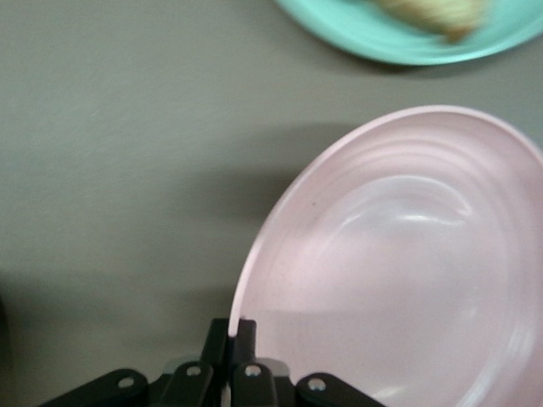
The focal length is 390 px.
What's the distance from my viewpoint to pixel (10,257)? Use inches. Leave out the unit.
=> 9.1
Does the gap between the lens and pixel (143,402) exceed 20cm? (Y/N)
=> N
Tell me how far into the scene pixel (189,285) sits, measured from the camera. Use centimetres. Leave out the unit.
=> 23.5
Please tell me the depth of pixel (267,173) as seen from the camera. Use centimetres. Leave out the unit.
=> 23.0
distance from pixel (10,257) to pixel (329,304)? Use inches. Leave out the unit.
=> 7.7
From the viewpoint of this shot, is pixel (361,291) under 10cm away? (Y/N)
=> N
